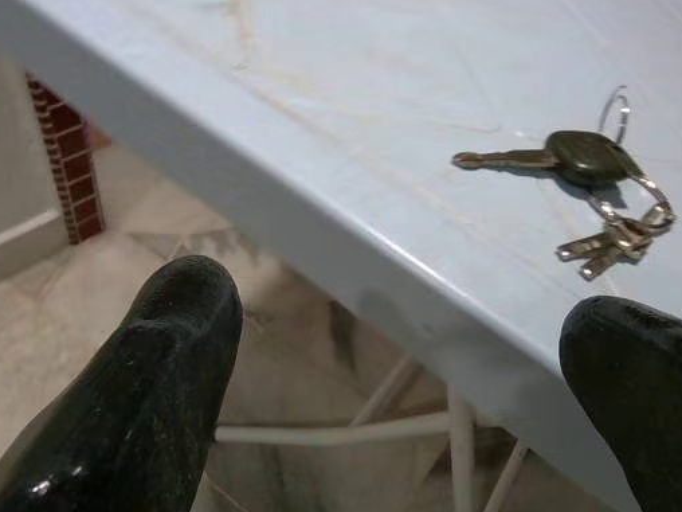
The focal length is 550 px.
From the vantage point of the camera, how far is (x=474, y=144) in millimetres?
226

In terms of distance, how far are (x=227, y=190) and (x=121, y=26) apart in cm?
8.4

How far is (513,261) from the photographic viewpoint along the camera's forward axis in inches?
7.30

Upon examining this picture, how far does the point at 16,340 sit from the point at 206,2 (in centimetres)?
78.1

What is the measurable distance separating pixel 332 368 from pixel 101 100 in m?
0.720

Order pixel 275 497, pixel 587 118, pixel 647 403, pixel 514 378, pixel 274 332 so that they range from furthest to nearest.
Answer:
pixel 274 332, pixel 275 497, pixel 587 118, pixel 514 378, pixel 647 403

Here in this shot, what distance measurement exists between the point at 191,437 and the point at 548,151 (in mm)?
196

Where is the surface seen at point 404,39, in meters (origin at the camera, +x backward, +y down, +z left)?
(-0.272, -0.107, -0.032)

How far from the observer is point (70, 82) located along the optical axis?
0.762 ft

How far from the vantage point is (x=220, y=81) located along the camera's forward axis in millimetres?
216

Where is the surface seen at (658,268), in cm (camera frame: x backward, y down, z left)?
(-19.9, 0.5, -12.1)

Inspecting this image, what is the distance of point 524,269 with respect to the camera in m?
0.184

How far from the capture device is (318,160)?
0.199 metres

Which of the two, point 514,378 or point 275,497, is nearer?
point 514,378

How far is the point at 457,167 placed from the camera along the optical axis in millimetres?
213

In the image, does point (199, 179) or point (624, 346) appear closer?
point (624, 346)

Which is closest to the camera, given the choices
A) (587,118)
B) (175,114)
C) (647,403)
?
(647,403)

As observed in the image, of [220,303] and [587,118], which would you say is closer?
[220,303]

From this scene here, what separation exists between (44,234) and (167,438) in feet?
3.179

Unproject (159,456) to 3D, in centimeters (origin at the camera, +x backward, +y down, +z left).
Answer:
(-6.6, 2.4, 2.2)

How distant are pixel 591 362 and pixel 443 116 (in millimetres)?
164

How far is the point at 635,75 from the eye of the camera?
311 millimetres

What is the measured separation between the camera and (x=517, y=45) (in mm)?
299
